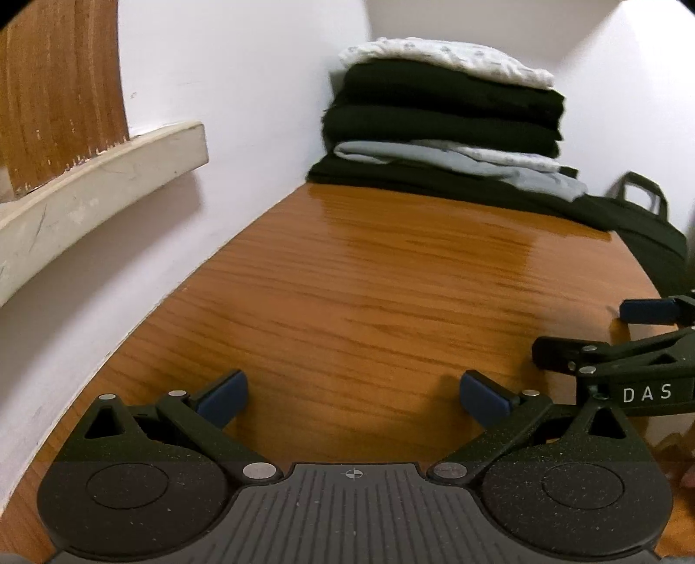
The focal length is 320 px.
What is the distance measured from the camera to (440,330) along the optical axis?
186 millimetres

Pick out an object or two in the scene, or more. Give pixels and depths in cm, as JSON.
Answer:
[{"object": "table", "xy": [369, 278], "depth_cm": 22.8}]

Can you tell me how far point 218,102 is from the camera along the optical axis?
8.53 inches

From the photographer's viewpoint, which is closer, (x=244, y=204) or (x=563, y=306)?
(x=563, y=306)

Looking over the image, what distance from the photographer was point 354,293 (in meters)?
0.21

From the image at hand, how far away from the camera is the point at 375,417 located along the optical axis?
0.467ft

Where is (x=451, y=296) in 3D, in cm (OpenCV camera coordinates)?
(6.5, 0.2, 21.2)

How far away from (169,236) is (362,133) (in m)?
0.29

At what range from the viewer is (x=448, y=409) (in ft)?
0.47

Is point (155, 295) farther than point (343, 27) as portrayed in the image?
No

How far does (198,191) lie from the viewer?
0.751 ft

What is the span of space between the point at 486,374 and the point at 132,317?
0.746 feet

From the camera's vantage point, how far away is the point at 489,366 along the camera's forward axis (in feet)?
0.54

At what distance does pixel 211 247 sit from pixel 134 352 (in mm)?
118

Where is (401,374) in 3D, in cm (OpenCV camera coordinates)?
(2.4, 4.1, 16.2)

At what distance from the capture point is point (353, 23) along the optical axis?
39.4 centimetres

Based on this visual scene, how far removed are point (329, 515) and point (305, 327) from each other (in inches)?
5.69

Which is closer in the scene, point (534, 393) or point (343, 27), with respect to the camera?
point (534, 393)
